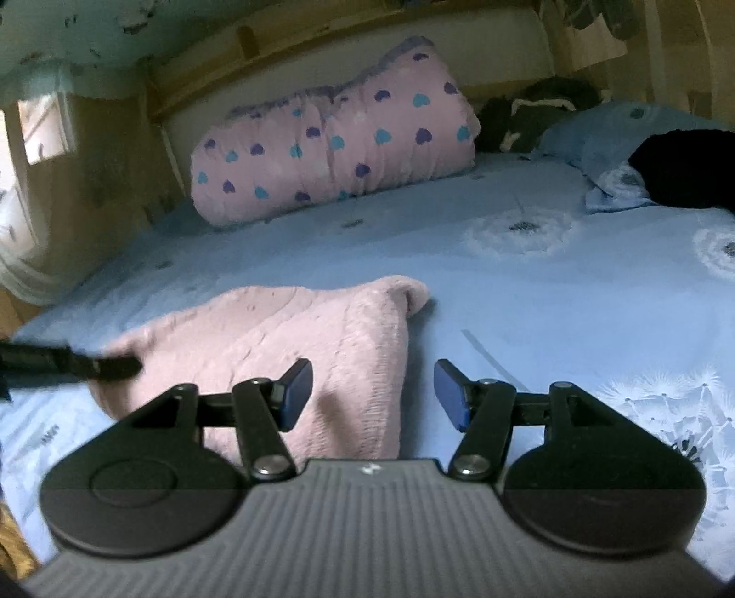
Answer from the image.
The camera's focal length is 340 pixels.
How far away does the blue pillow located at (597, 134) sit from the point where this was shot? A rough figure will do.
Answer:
61 cm.
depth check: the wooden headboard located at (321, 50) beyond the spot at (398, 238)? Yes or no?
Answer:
Yes.
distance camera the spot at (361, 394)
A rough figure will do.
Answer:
17 cm.
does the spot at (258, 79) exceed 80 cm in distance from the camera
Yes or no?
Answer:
Yes.
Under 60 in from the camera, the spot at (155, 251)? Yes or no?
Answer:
Yes.
